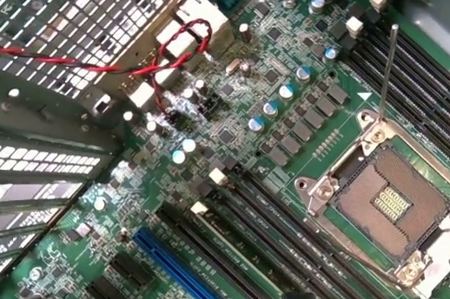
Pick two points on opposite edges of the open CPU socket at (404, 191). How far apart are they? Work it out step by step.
Actual size ≈ 7.9 cm
Opposite edges: (348, 253), (436, 158)
Size in the image = √((436 - 348)² + (253 - 158)²) = 129 px
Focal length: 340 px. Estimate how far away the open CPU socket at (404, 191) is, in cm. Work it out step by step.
Depth = focal length · actual size / size in the image = 340 · 7.9 / 129 = 20.8 cm
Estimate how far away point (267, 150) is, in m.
0.21
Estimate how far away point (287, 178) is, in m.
0.21
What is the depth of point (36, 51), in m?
0.13
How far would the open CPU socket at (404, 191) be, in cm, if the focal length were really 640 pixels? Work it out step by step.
Depth = focal length · actual size / size in the image = 640 · 7.9 / 129 = 39.2 cm
